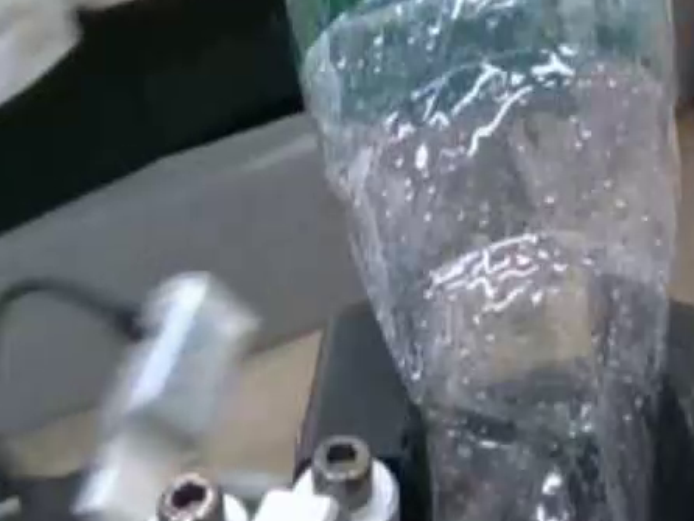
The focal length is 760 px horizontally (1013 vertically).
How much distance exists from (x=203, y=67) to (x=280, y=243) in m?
0.153

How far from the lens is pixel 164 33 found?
0.730m

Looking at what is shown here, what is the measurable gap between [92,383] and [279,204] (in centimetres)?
24.7

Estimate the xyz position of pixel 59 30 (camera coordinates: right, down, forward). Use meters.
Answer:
(-0.226, -0.138, 0.651)

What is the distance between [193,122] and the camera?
777mm

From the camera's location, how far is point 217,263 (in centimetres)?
80.7

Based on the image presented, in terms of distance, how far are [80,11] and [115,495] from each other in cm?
48.3

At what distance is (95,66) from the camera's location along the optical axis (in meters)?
0.722

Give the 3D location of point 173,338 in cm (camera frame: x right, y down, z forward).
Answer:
(-6.1, 2.1, 28.1)

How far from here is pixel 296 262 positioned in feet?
2.705

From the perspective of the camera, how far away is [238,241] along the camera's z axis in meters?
0.800

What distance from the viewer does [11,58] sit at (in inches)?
25.03

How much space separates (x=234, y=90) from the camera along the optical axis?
0.774 metres

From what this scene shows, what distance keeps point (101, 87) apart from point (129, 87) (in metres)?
0.024

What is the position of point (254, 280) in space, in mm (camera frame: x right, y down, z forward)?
(-94, 17, 823)

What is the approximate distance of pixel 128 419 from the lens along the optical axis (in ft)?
0.900
